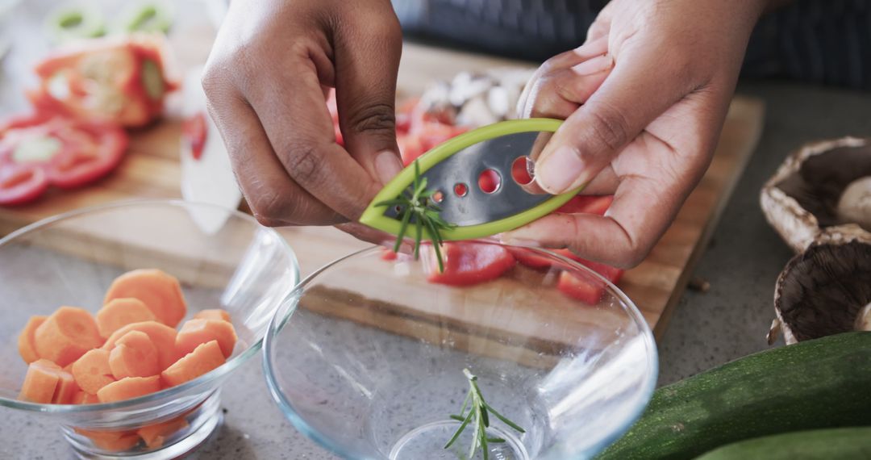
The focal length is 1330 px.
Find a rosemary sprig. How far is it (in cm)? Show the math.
Location: (419, 215)
Opposite edges: (414, 161), (439, 271)
Span in the image = √((439 - 414)² + (271 - 161)²) = 113 px
True span ≈ 4.9 cm
Depth = focal length × true span / span in the image = 1330 × 4.9 / 113 = 57.7 cm
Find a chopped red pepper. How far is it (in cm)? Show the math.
Location: (105, 81)
Opposite edges: (28, 94), (172, 83)
Span in the image = √((172 - 28)² + (94 - 83)²) = 144 px
True span ≈ 10.1 cm
Depth = focal length × true span / span in the image = 1330 × 10.1 / 144 = 93.3 cm
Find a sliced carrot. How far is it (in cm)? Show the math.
Location: (152, 294)
Opposite edges: (115, 278), (186, 307)
Span in the image = √((186 - 115)² + (307 - 278)²) = 77 px
True span ≈ 3.8 cm
Depth = focal length × true span / span in the image = 1330 × 3.8 / 77 = 65.6 cm
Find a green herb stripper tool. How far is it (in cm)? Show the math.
Location: (466, 185)
Opposite edges: (360, 219), (560, 123)
Span in the image = √((560 - 360)² + (219 - 123)²) = 222 px
True span ≈ 10.0 cm
Depth = focal length × true span / span in the image = 1330 × 10.0 / 222 = 59.9 cm
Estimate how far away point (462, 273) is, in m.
0.64
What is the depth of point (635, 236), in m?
0.65
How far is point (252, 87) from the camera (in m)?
0.60
